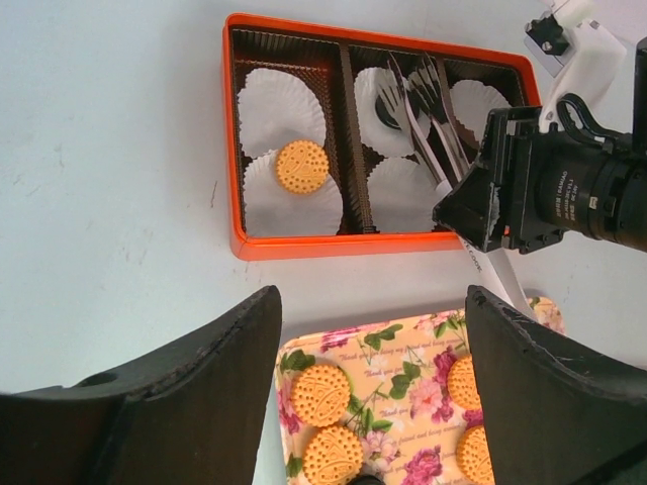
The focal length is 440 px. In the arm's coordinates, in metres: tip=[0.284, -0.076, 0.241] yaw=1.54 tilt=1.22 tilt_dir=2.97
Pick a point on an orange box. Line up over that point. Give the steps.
Orange box: pixel (347, 245)
Spot straight below the gripper: (274, 346)
Gap right in the picture ≈ 0.046 m
Gap up in the picture ≈ 0.076 m
Picture right, in the arm's axes = (cos(yaw), sin(yaw)) = (cos(1.54), sin(1.54)) = (0.031, 1.000)
Picture up, in the arm's axes = (-sin(yaw), cos(yaw)) = (-1.000, 0.031)
Move = gap right × picture right + gap up × picture up = 0.046 × (0.031, 1.000) + 0.076 × (-1.000, 0.031) = (-0.075, 0.048) m
Target = tip + move = (0.284, -0.076) + (-0.075, 0.048) = (0.209, -0.028) m
Length of the move = √((-0.075)² + 0.048²) = 0.089 m
Lined up already (within 0.02 m)? 0.089 ≥ 0.02, so no
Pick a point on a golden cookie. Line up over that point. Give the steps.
Golden cookie: pixel (335, 450)
Spot straight below the gripper: (274, 346)
Gap right in the picture ≈ 0.050 m
Gap up in the picture ≈ -0.079 m
Picture right, in the arm's axes = (cos(yaw), sin(yaw)) = (cos(1.54), sin(1.54)) = (0.031, 1.000)
Picture up, in the arm's axes = (-sin(yaw), cos(yaw)) = (-1.000, 0.031)
Move = gap right × picture right + gap up × picture up = 0.050 × (0.031, 1.000) + (-0.079) × (-1.000, 0.031) = (0.081, 0.048) m
Target = tip + move = (0.284, -0.076) + (0.081, 0.048) = (0.365, -0.028) m
Length of the move = √(0.081² + 0.048²) = 0.094 m
Lined up already (within 0.02 m)? 0.094 ≥ 0.02, so no
